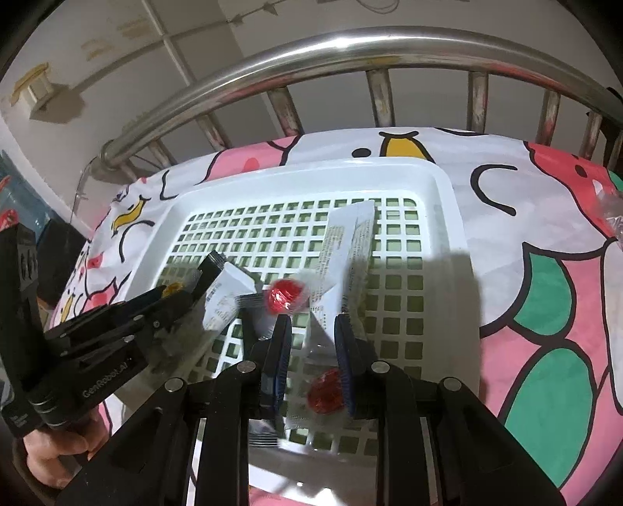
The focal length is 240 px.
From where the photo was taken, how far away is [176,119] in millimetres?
300

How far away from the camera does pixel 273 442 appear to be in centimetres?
11.4

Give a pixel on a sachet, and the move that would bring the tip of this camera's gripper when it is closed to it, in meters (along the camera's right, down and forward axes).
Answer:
(346, 241), offset (0.025, -0.049, 0.039)

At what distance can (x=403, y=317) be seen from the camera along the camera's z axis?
0.143 metres

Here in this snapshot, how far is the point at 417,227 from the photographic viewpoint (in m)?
0.175

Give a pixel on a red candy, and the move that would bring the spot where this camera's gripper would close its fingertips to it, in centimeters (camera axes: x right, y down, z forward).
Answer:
[324,391], offset (0.7, 3.4, -1.5)

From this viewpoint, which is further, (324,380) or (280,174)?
(280,174)

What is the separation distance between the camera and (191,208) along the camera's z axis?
0.912ft

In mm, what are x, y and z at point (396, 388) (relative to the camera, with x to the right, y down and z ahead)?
(27, 40, 64)

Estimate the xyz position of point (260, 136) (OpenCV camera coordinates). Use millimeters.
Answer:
(-79, -198, 343)

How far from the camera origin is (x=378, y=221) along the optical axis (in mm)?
188

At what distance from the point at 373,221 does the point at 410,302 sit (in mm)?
66

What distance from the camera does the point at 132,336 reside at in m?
0.107

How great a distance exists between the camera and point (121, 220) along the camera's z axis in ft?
1.183

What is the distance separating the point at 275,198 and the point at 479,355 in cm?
22.2

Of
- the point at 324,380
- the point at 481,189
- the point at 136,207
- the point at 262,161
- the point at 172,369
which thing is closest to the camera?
the point at 324,380

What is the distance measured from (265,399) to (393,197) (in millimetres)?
188

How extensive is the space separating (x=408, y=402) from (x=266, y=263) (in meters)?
0.161

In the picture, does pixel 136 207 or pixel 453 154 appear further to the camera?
pixel 136 207
